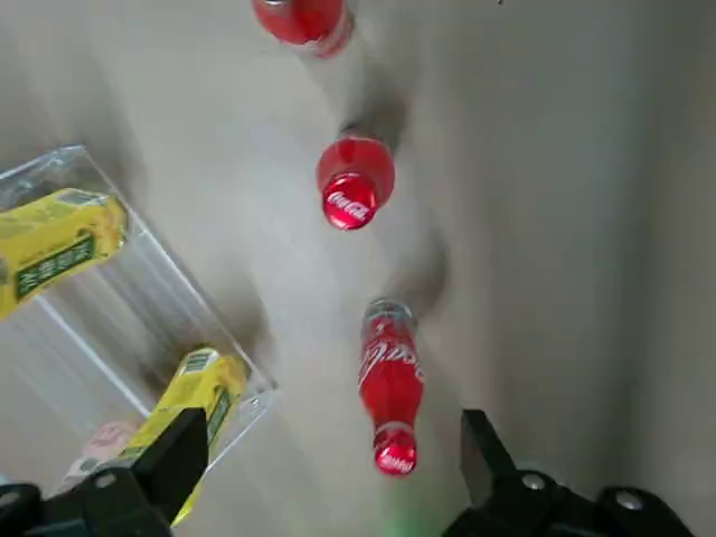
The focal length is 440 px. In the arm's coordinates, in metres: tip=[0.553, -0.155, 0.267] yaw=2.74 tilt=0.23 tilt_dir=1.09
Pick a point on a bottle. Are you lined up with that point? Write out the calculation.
Bottle: pixel (392, 377)
Spot straight below the gripper: (361, 228)
Error right in the image ≈ 0.027 m
Error up in the image ≈ -0.085 m
Image right, in the arm's axes = (cos(yaw), sin(yaw)) = (cos(2.74), sin(2.74)) = (-0.920, 0.391)
Image up, in the arm's axes = (-sin(yaw), cos(yaw)) = (-0.391, -0.920)
Move = error right × image right + error up × image up = 0.027 × (-0.920, 0.391) + (-0.085) × (-0.391, -0.920) = (0.008, 0.089) m
New position = tip + move = (0.553, -0.155) + (0.008, 0.089) = (0.561, -0.066) m
Length of the move = √(0.008² + 0.089²) = 0.089 m
Lined up (within 0.02 m)? 0.089 ≥ 0.02, so no
